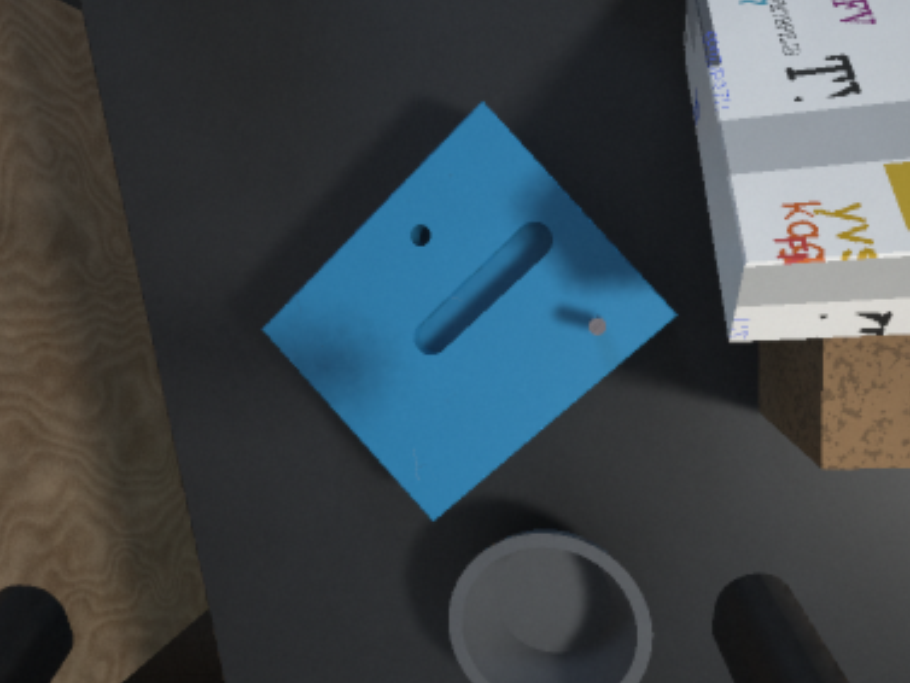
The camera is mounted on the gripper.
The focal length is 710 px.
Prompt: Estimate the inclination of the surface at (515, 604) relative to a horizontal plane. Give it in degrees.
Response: 0

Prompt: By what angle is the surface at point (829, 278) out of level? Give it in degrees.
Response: 47

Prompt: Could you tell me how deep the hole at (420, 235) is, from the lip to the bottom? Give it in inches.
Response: 0.4

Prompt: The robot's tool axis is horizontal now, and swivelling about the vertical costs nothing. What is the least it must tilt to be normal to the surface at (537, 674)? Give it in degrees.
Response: 21

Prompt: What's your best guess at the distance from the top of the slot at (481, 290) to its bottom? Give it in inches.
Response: 0.3

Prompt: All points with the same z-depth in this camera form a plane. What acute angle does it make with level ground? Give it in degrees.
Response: 13

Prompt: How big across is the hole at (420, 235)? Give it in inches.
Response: 0.2

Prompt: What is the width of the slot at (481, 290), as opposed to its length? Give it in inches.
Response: 0.4

